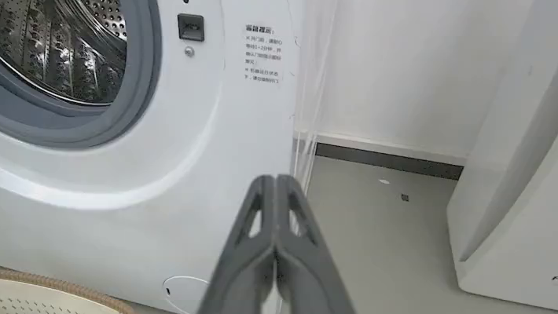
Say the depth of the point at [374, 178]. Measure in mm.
946
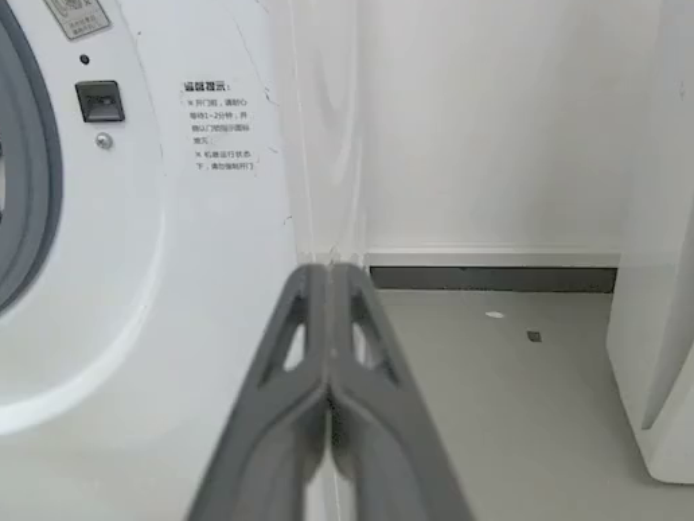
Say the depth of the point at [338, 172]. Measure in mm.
552
